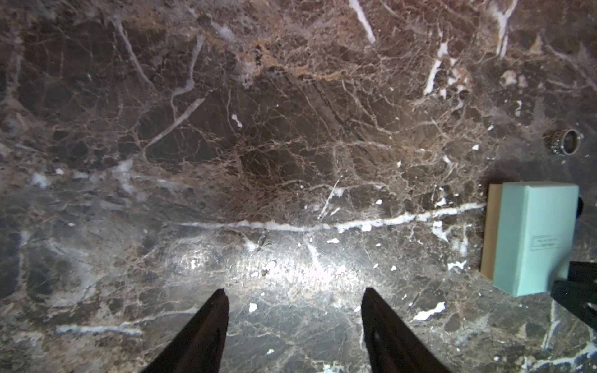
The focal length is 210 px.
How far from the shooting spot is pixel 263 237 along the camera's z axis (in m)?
0.147

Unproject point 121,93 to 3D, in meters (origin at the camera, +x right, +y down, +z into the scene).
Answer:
(-0.101, -0.048, 0.122)

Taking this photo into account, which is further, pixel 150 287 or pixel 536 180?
pixel 536 180

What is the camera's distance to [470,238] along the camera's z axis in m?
0.180

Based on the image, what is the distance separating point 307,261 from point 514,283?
0.155m

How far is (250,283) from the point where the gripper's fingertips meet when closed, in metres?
0.063

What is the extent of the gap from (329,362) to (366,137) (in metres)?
0.169

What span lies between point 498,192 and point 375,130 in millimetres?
112

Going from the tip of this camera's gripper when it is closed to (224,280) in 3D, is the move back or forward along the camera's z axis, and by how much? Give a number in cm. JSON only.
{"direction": "forward", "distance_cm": 4.9}

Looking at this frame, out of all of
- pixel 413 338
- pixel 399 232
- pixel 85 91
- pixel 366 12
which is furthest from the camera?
pixel 399 232

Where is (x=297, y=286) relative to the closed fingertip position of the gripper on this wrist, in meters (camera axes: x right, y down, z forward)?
(0.003, 0.023, 0.060)

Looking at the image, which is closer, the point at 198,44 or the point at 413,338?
the point at 413,338

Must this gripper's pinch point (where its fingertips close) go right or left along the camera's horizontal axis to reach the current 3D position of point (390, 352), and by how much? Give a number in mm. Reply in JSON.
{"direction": "right", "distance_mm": 32}

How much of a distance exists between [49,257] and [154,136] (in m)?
0.091

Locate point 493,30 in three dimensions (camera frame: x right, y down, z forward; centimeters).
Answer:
(15.8, -11.0, 16.3)

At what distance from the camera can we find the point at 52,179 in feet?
0.395

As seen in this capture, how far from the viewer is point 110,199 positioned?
12.7 cm

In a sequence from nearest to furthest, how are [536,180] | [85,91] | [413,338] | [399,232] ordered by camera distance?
[413,338] → [85,91] → [399,232] → [536,180]

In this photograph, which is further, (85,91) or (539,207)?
(539,207)

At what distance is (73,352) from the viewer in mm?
132

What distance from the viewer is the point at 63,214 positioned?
0.123 metres

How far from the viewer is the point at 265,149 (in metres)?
0.141

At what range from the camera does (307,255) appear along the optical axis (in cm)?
15.4

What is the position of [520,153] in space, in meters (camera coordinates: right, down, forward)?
(0.198, -0.023, 0.181)

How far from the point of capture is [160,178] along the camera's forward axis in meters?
0.131

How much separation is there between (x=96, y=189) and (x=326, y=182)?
0.471 feet

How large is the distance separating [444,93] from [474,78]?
3.0 cm
